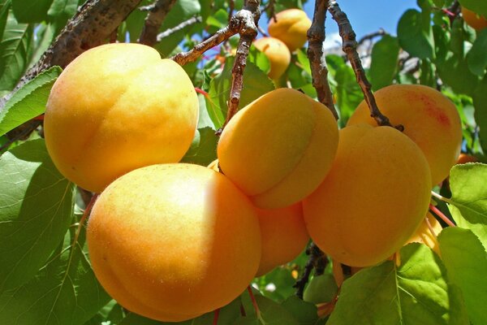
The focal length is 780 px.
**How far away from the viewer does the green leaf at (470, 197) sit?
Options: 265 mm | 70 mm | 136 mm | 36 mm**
265 mm

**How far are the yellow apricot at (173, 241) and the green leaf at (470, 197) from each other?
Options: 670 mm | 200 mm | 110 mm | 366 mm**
110 mm

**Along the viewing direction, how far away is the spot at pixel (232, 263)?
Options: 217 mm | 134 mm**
217 mm

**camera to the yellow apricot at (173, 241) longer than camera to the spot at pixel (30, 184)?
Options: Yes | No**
No

